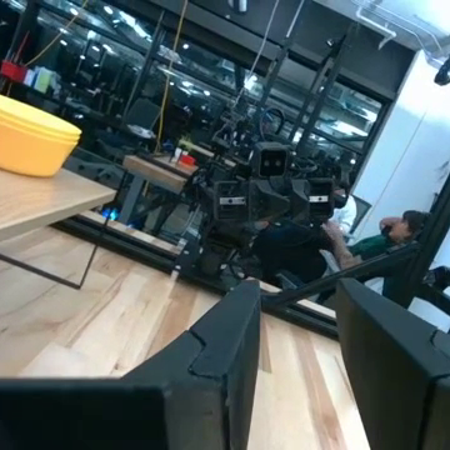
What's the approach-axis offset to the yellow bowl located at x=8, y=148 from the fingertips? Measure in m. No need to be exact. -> 0.30 metres.
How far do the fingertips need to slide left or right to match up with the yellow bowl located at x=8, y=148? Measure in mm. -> Left by 264 millimetres.
